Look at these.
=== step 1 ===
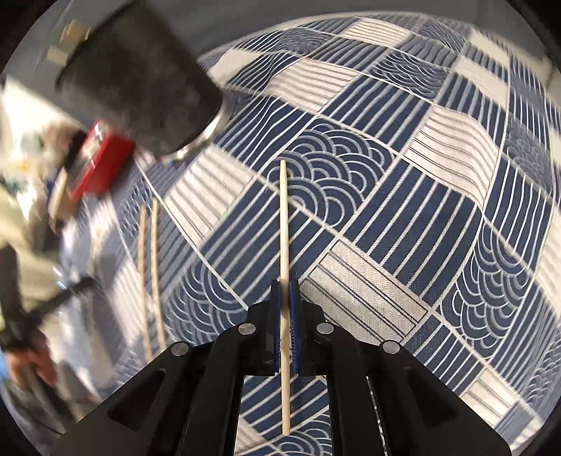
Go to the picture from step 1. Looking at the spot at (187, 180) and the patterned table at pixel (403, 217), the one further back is the spot at (187, 180).
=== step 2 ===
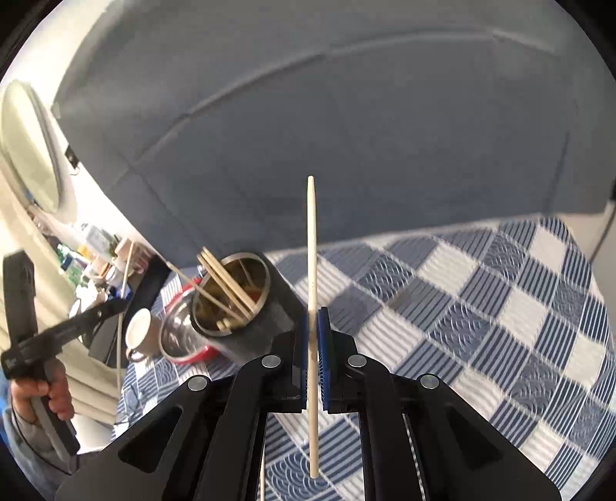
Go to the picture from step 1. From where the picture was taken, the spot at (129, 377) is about 0.16 m away.
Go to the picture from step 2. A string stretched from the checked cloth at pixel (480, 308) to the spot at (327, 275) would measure 0.26 m.
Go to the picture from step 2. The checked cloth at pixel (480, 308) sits 0.26 m from the camera.
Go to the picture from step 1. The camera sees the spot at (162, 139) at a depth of 0.16 m.
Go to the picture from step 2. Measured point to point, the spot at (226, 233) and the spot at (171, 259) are 0.26 m apart.
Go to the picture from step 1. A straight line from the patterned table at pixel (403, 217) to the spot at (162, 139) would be 0.20 m long.
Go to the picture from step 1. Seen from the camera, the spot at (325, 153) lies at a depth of 0.14 m.
